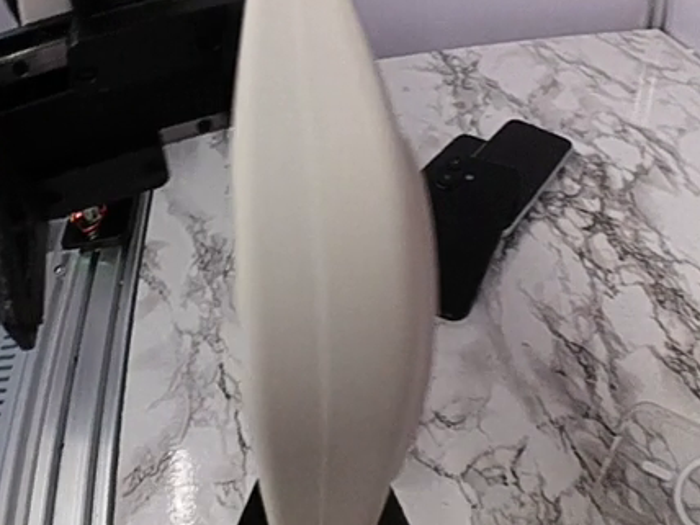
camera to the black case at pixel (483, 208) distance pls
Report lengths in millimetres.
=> 431mm
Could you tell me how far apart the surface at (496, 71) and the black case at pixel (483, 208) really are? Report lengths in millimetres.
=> 284mm
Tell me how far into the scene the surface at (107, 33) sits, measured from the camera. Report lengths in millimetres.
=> 145mm
